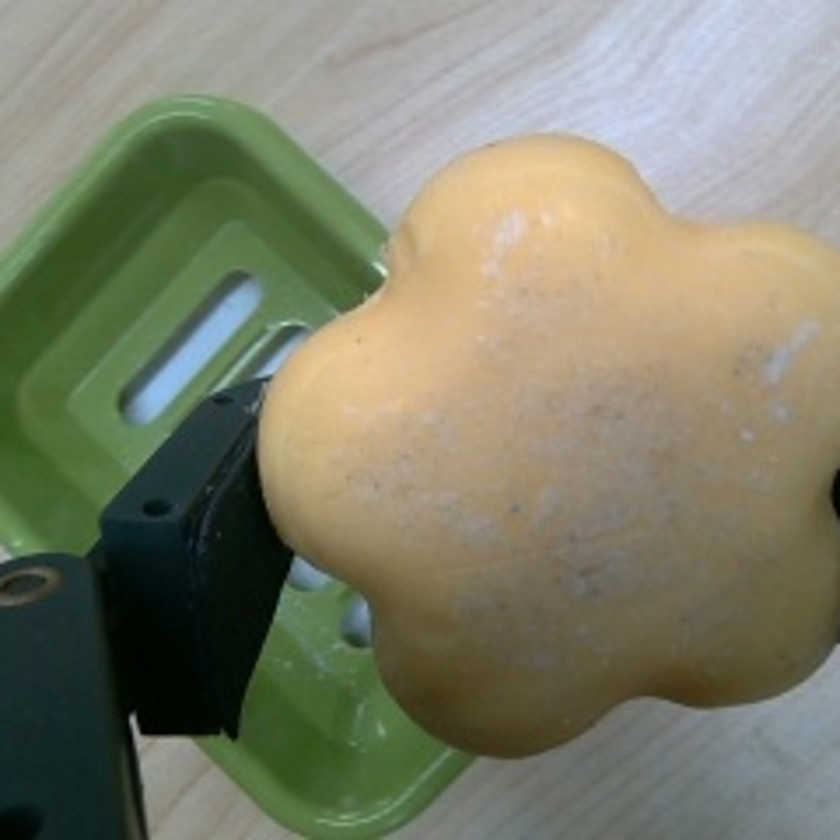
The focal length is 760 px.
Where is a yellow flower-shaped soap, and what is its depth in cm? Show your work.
Pixel: (558, 435)
Opposite edges: (454, 744), (677, 223)
Size in the image = √((677 - 454)² + (744 - 223)²) = 567 px
Physical size ≈ 5.7 cm
Distance from the camera = focal length · physical size / size in the image = 760 · 5.7 / 567 = 7.6 cm
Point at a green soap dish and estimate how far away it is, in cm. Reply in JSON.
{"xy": [197, 250], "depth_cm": 16.4}
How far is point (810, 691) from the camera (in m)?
0.166
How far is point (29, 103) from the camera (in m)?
0.176
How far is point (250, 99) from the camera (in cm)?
17.1
